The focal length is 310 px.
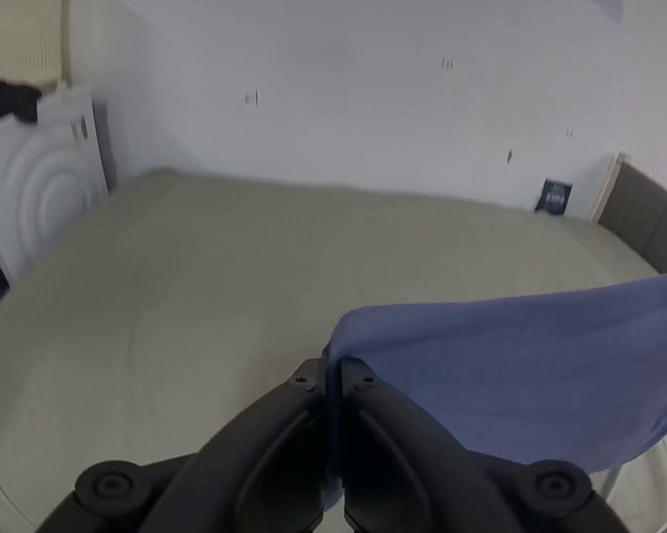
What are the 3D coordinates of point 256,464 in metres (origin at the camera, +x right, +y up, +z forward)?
(-0.017, -0.045, 0.059)

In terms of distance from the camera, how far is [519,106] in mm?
885

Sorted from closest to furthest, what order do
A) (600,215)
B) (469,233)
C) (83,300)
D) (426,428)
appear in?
1. (426,428)
2. (83,300)
3. (469,233)
4. (600,215)

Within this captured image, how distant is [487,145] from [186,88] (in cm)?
111.6

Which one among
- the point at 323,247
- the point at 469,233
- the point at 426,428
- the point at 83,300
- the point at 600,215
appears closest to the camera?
the point at 426,428

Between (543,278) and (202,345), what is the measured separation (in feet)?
2.799

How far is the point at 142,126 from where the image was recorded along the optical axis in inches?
37.02

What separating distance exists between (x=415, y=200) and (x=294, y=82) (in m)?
0.582

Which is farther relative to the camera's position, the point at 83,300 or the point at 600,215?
the point at 600,215

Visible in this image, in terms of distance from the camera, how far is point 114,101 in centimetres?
86.9

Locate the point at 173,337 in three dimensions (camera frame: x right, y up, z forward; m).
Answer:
(-0.283, -0.134, 0.498)

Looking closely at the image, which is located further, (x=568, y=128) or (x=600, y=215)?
(x=600, y=215)

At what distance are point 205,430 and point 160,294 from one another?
308mm

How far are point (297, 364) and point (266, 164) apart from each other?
784 millimetres

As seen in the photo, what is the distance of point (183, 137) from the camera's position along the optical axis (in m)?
0.976

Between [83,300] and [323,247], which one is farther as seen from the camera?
[323,247]

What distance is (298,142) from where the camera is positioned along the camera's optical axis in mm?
998

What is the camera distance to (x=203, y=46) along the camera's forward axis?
0.778m

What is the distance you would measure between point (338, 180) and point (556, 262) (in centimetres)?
79.8

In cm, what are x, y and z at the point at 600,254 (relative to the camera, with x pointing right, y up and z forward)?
(98.9, 1.0, 86.2)

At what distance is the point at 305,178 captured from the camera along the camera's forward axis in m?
1.080

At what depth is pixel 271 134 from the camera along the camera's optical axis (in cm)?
98.0

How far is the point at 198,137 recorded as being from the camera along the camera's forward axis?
3.209ft
